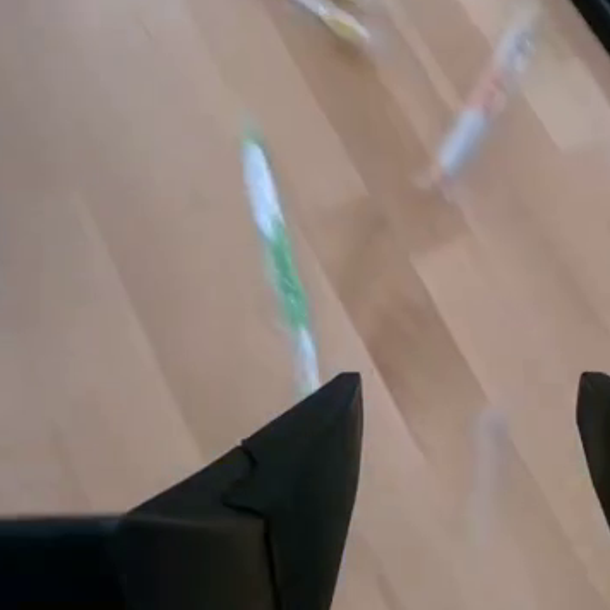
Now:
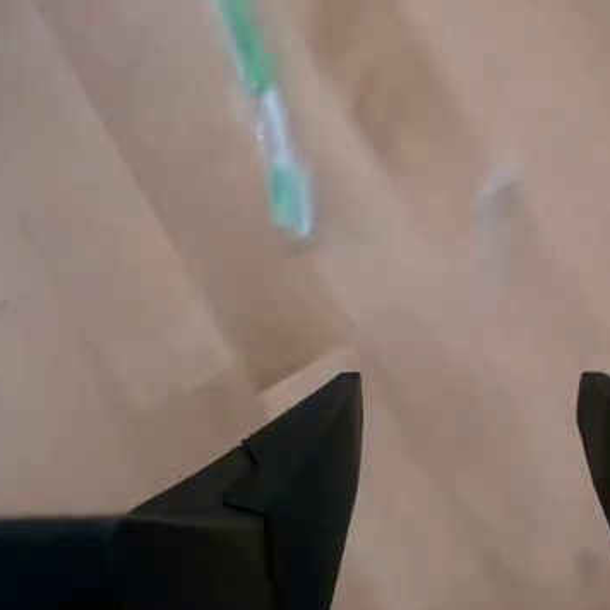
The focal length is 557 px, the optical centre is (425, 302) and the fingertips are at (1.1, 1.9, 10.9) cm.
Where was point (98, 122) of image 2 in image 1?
[144, 342]
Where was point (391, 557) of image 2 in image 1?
out of view
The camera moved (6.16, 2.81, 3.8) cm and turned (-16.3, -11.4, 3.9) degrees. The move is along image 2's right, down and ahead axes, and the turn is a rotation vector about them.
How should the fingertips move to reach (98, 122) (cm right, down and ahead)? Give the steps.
Same point in image 1: (144, 342)
Lens distortion: small
Corrected for the turn = (144, 342) rotated by (16.3, 11.4, -3.9) degrees = (267, 199)
Shift in x = 267 - 98 = 169 px
Pixels from centre = 267 - 425 = -158 px
Depth = (focal length × move right - pixels from centre × move ahead) / shift = (557 × 6.16 - (-158) × 3.8) / 169 = (3431.12 - (-600.4)) / 169 = 4031.52 / 169 = 23.9 cm
Right of the camera ≈ -14.2 cm
Down from the camera ≈ -7.8 cm
From the fingertips = (right, down, depth) - fingertips = (-14.2, -7.8, 23.9) - (1.1, 1.9, 10.9) = (-15.3, -9.7, 13.0) cm
Between the fingers? no
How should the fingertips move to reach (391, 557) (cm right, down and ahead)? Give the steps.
Same point in image 1: out of view, so can't triangulate
Estimated depth ≈ 23.1 cm
Right of the camera = (x - centre x) × depth / focal length = (391 - 425) × 23.1 / 557 = -1.4 cm
Down from the camera = (y - centre y) × depth / focal length = (557 - 302) × 23.1 / 557 = 10.6 cm
From the fingertips = (right, down, depth) - fingertips = (-1.4, 10.6, 23.1) - (1.1, 1.9, 10.9) = (-2.5, 8.7, 12.2) cm
Between the fingers? no
